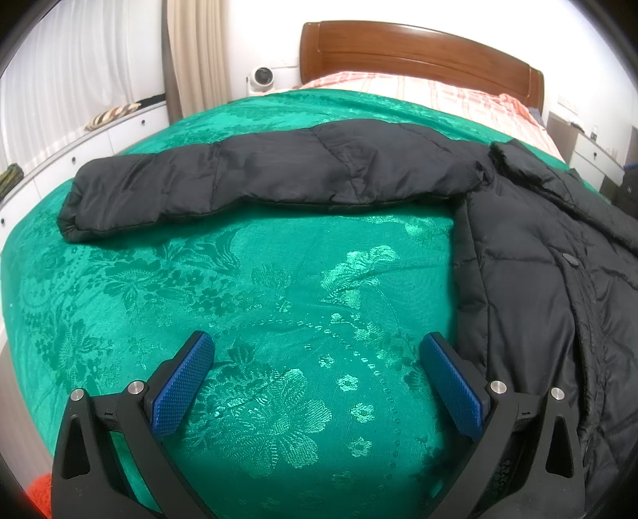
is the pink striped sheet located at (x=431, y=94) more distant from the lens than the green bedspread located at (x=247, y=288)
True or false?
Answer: true
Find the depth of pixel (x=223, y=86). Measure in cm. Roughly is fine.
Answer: 174 centimeters
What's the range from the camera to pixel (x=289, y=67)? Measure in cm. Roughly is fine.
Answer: 159 centimeters
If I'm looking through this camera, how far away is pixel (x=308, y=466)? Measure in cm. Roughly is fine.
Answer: 7 centimeters
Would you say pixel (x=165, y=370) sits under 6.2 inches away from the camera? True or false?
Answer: true
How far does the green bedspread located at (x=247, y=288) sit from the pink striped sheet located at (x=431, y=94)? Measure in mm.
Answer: 1523 millimeters
